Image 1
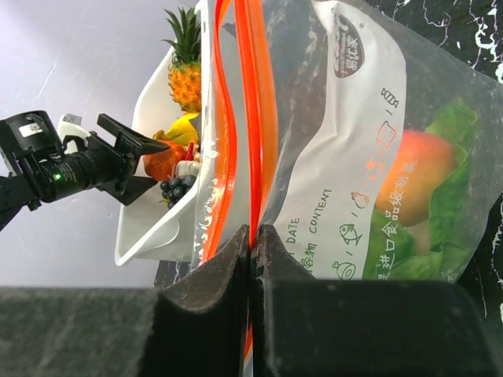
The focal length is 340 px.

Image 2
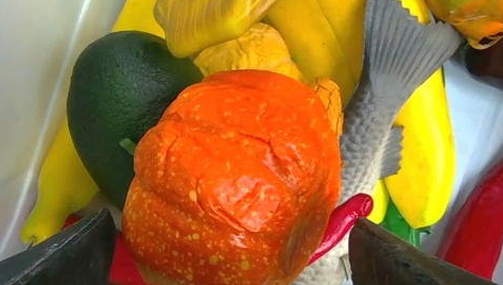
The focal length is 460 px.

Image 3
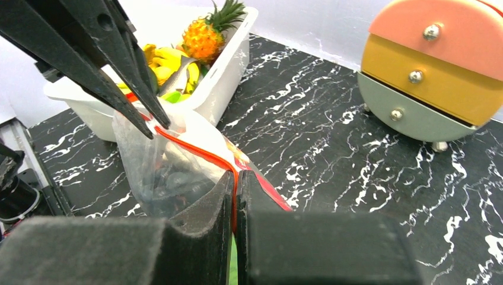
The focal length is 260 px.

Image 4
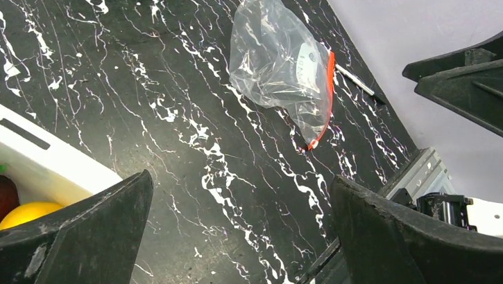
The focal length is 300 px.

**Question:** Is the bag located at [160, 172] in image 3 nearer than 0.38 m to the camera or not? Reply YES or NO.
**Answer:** YES

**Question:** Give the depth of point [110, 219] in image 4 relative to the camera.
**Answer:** The camera is 0.103 m from point [110, 219] in image 4.

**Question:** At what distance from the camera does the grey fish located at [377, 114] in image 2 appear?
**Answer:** I'd say 0.206 m.

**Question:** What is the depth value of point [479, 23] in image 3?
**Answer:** Roughly 0.322 m from the viewpoint.

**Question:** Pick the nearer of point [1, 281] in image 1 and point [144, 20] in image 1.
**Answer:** That's point [1, 281] in image 1.

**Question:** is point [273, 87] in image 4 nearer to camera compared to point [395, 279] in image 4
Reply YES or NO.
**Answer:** NO

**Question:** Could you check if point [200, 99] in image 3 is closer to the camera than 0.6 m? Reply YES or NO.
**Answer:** YES

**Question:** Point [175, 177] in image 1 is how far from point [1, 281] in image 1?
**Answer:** roughly 0.429 m

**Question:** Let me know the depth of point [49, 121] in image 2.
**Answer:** Somewhere near 0.204 m.

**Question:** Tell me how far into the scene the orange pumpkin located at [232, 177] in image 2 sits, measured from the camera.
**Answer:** The depth is 0.118 m.

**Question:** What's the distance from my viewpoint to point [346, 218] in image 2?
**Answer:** The camera is 0.187 m from point [346, 218] in image 2.

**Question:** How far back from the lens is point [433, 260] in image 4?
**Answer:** Its depth is about 0.067 m.

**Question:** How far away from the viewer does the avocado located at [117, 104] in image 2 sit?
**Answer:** The depth is 0.161 m.

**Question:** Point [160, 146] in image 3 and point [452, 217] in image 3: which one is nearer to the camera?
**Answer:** Point [160, 146] in image 3 sits closer.

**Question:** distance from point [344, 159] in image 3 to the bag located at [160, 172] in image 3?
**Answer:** That's roughly 0.366 m.

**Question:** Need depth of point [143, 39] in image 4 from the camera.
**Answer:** It's about 0.454 m away.

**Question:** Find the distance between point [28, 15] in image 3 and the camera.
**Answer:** Roughly 0.134 m from the viewpoint.

